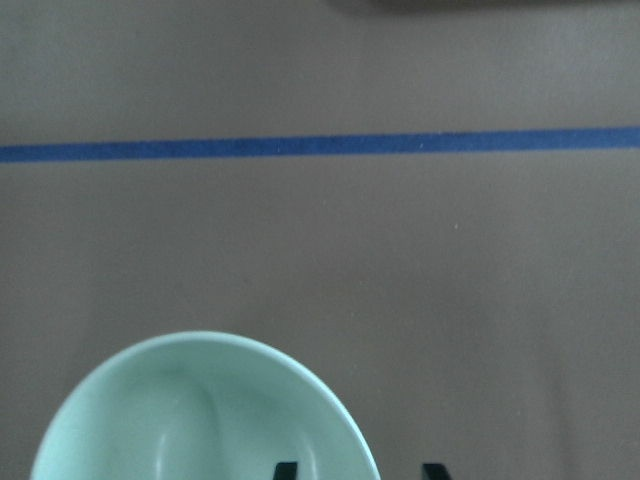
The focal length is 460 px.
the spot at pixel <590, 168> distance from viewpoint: 0.226 m.
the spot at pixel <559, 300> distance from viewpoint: 0.219 m.
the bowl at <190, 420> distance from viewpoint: 0.221 m.
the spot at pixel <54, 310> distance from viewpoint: 0.262 m.
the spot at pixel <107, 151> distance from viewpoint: 0.272 m.
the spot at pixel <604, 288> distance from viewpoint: 0.216 m.
